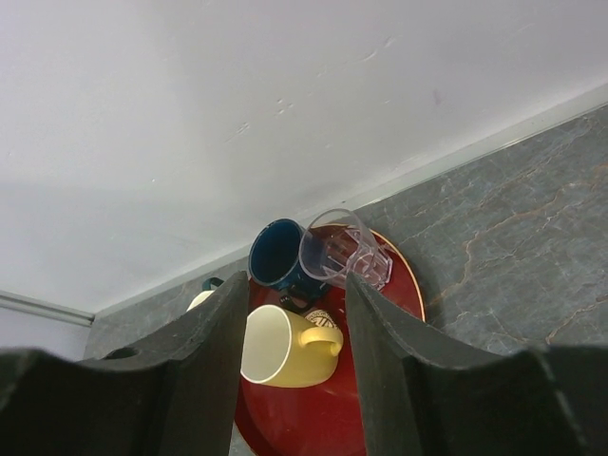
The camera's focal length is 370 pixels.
fingertips to the red round tray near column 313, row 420 (centimeters) = 34.6
